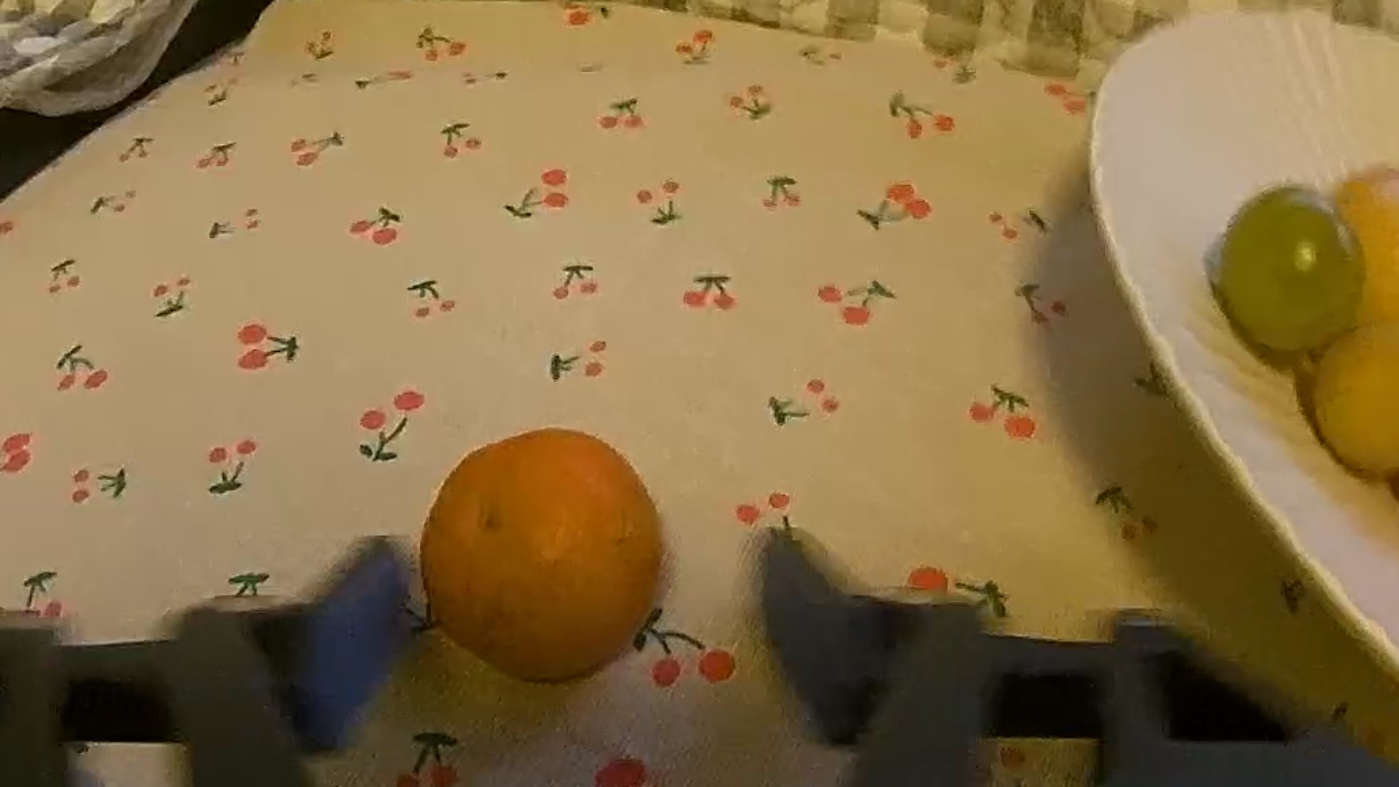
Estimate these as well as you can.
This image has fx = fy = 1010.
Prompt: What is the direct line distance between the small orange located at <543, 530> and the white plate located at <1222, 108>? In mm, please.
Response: around 171 mm

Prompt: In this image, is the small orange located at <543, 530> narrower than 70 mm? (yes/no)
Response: yes

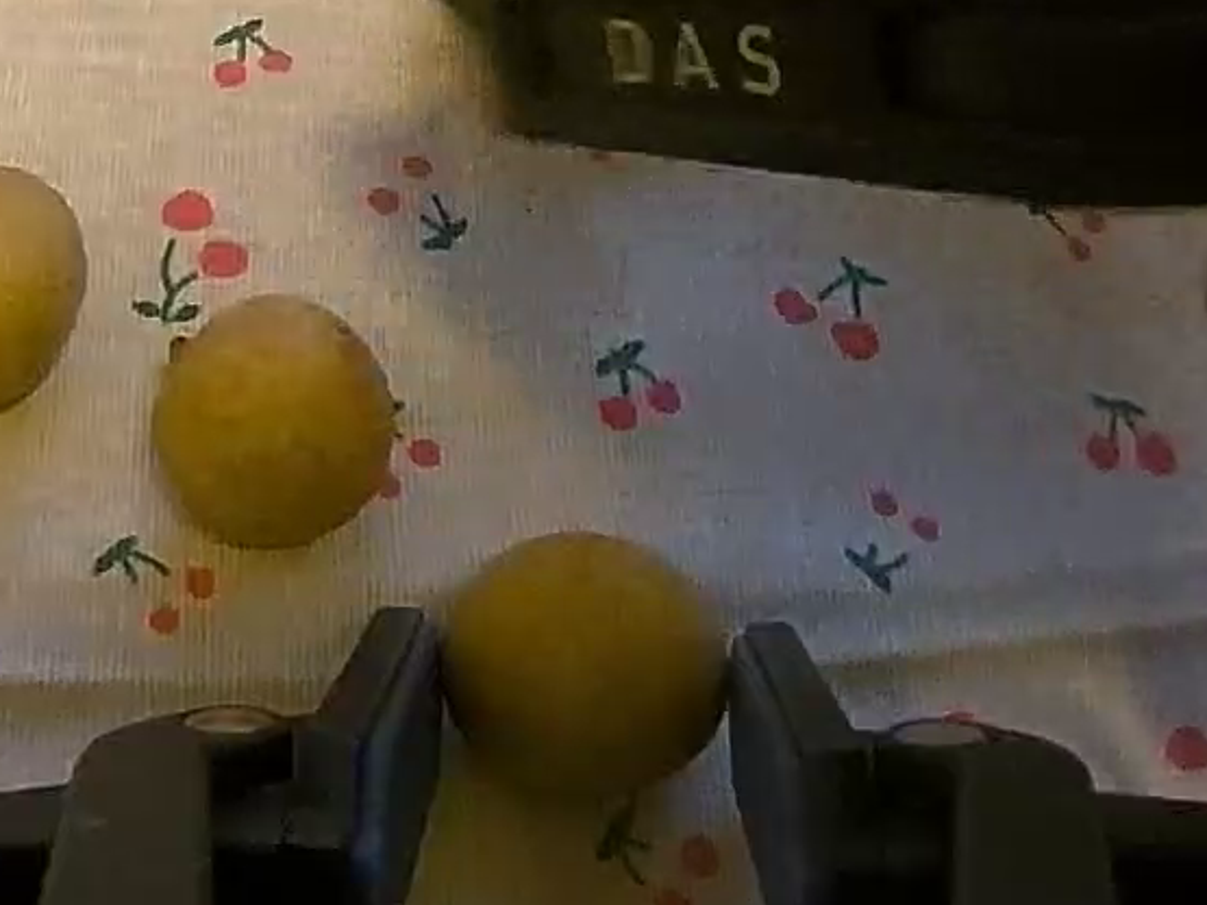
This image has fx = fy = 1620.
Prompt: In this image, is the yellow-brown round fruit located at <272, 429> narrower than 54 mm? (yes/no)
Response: yes

